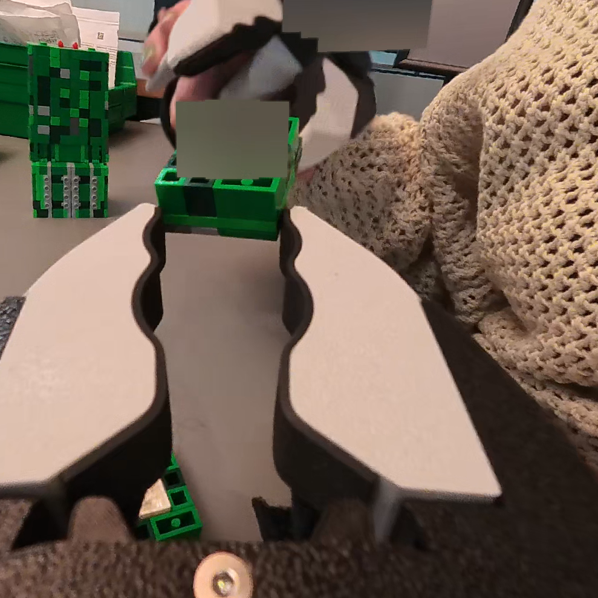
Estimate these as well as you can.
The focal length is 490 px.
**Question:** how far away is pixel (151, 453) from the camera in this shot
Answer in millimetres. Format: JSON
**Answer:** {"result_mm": 73}

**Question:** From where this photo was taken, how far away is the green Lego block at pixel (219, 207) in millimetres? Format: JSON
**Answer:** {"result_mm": 122}

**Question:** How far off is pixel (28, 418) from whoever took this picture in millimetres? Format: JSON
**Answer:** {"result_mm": 67}

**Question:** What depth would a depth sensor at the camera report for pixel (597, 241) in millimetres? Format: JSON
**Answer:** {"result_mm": 217}

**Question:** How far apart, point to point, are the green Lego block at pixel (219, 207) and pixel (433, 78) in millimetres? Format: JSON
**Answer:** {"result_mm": 4014}

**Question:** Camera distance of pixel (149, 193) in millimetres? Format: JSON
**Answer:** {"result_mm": 511}

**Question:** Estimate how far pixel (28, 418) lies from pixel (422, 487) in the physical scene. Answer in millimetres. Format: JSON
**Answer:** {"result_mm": 55}

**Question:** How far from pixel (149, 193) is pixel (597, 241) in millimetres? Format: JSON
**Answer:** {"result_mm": 421}

